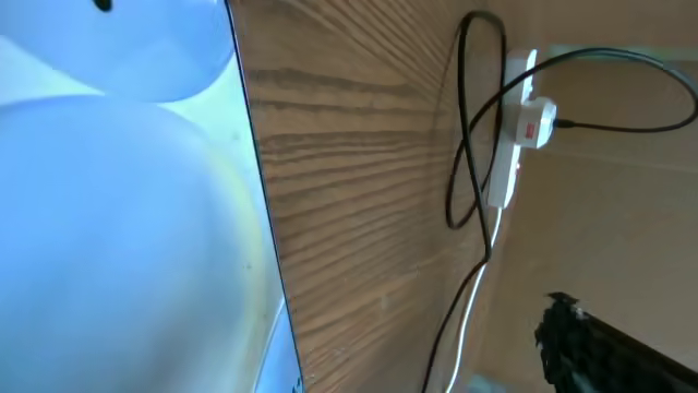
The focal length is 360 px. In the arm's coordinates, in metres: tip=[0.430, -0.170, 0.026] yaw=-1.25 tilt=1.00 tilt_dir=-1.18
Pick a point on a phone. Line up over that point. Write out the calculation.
Phone: pixel (121, 219)
Spot straight below the gripper: (240, 273)
Gap right in the picture ~ -0.030 m
Gap up in the picture ~ 0.032 m
Picture right, in the arm's axes = (cos(yaw), sin(yaw)) = (cos(-1.25), sin(-1.25)) = (0.315, -0.949)
Picture up, in the arm's axes = (-sin(yaw), cos(yaw)) = (0.949, 0.315)
Move = gap right * picture right + gap up * picture up = -0.030 * (0.315, -0.949) + 0.032 * (0.949, 0.315) = (0.021, 0.039) m
Target = tip + move = (0.430, -0.170) + (0.021, 0.039) = (0.451, -0.131) m
Distance to move = sqrt(0.021**2 + 0.039**2) = 0.044 m
Already lined up (within 0.02 m)? 0.044 >= 0.02, so no
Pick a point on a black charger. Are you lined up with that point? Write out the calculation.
Black charger: pixel (455, 164)
Spot straight below the gripper: (240, 273)
Gap right in the picture ~ 0.236 m
Gap up in the picture ~ -0.023 m, after correcting for the viewing angle (in raw pixels, the point is above the landing spot)
Picture right, in the arm's axes = (cos(yaw), sin(yaw)) = (cos(-1.25), sin(-1.25)) = (0.315, -0.949)
Picture up, in the arm's axes = (-sin(yaw), cos(yaw)) = (0.949, 0.315)
Move = gap right * picture right + gap up * picture up = 0.236 * (0.315, -0.949) + (-0.023) * (0.949, 0.315) = (0.053, -0.231) m
Target = tip + move = (0.430, -0.170) + (0.053, -0.231) = (0.483, -0.401) m
Distance to move = sqrt(0.053**2 + (-0.231)**2) = 0.237 m
Lined up (within 0.02 m)? 0.237 >= 0.02, so no
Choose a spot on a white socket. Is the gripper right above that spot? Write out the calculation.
White socket: pixel (522, 121)
Spot straight below the gripper: (240, 273)
Gap right in the picture ~ 0.393 m
Gap up in the picture ~ -0.007 m, after correcting for the viewing angle (in raw pixels, the point is above the landing spot)
Picture right, in the arm's axes = (cos(yaw), sin(yaw)) = (cos(-1.25), sin(-1.25)) = (0.315, -0.949)
Picture up, in the arm's axes = (-sin(yaw), cos(yaw)) = (0.949, 0.315)
Move = gap right * picture right + gap up * picture up = 0.393 * (0.315, -0.949) + (-0.007) * (0.949, 0.315) = (0.117, -0.375) m
Target = tip + move = (0.430, -0.170) + (0.117, -0.375) = (0.547, -0.545) m
Distance to move = sqrt(0.117**2 + (-0.375)**2) = 0.393 m
Lined up (within 0.02 m)? 0.393 >= 0.02, so no
